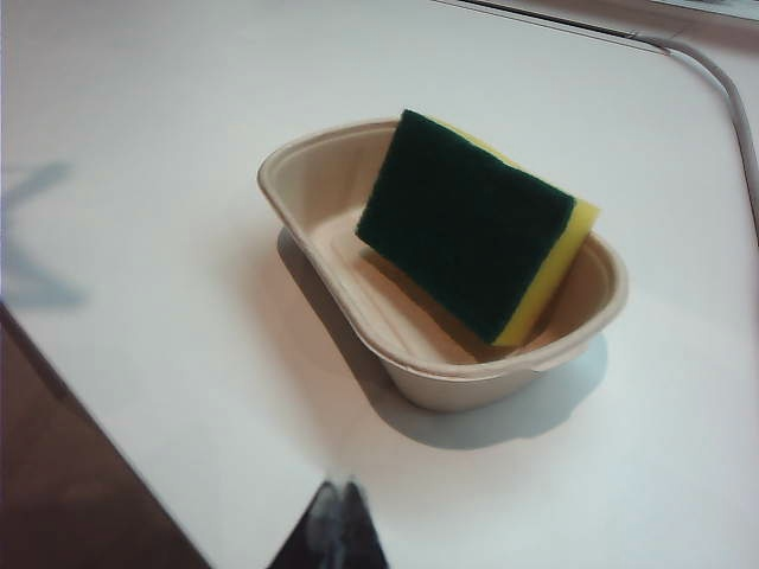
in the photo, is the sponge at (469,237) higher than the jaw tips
Yes.

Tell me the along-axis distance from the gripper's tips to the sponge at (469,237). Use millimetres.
Still 153 mm.

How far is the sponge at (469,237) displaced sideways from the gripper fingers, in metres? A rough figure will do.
About 0.04 m to the right.

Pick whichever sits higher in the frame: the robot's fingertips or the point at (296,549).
In the frame, the robot's fingertips appear higher than the point at (296,549).

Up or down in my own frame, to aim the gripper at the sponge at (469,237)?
Move the gripper down.

